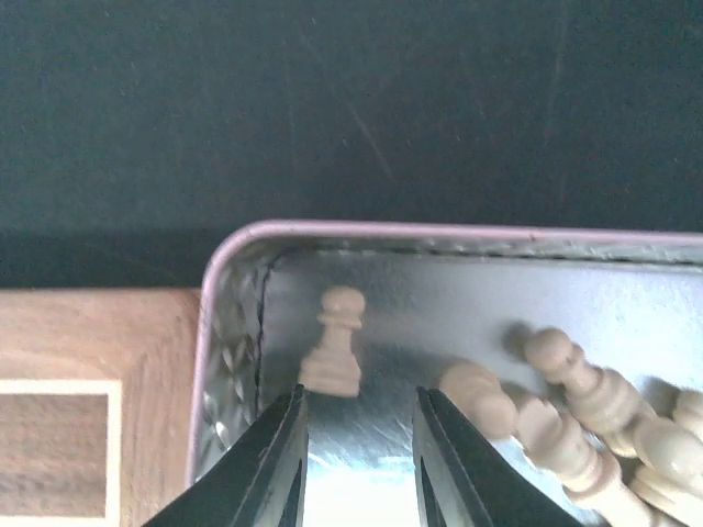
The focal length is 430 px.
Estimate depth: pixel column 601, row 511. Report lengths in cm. Maybe 11 centimeters.
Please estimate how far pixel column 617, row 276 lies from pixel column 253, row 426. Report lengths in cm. Close to 11 centimeters.
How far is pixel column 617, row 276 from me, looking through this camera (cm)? I'd say 12 centimeters.
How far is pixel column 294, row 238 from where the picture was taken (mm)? 89 millimeters, roughly.
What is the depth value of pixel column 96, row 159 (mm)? The camera is 134 millimeters from pixel column 96, row 159.
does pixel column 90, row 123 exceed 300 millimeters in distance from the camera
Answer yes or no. No.
